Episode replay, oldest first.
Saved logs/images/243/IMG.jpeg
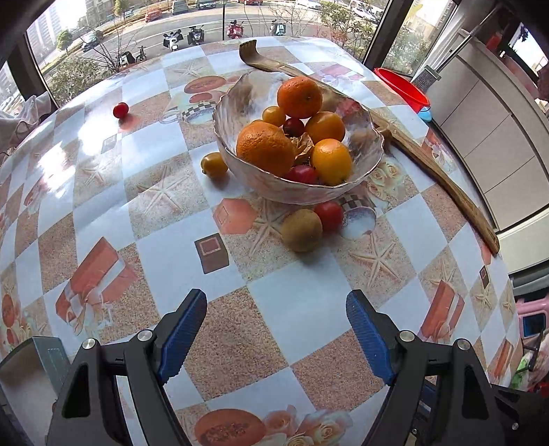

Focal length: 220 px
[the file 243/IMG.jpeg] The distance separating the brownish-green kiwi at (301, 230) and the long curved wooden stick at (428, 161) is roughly 19.5 cm.
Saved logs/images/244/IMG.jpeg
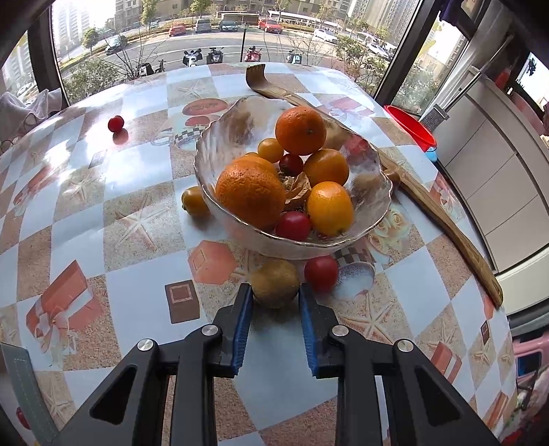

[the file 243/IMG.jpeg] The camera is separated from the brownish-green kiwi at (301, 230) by 13.6 cm.
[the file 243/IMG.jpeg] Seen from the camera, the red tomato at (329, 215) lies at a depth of 14.8 cm.
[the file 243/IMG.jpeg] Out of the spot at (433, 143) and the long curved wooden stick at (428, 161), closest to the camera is the long curved wooden stick at (428, 161).
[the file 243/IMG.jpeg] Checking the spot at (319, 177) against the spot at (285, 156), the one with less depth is the spot at (285, 156).
